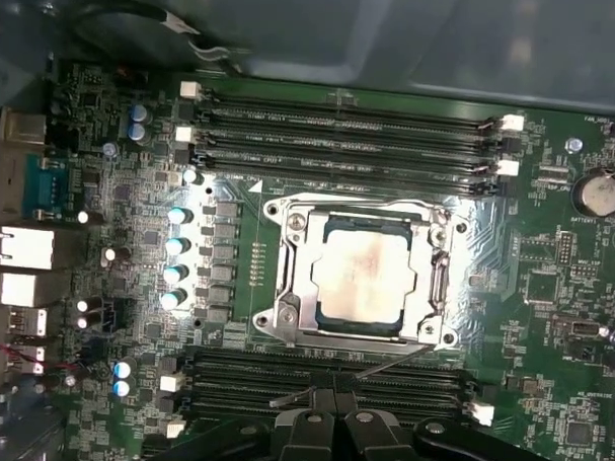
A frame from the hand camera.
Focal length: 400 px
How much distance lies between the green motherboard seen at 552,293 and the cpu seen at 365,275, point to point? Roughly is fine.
0.10 m
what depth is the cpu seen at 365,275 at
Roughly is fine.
0.19 m
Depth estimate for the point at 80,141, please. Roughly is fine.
0.20 m
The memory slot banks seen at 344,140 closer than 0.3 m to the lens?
yes
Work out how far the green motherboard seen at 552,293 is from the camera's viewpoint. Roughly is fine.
0.20 m
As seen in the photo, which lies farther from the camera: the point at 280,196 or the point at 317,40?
the point at 280,196
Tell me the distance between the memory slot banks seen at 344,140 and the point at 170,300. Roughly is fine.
0.12 m
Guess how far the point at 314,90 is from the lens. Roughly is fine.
0.20 m
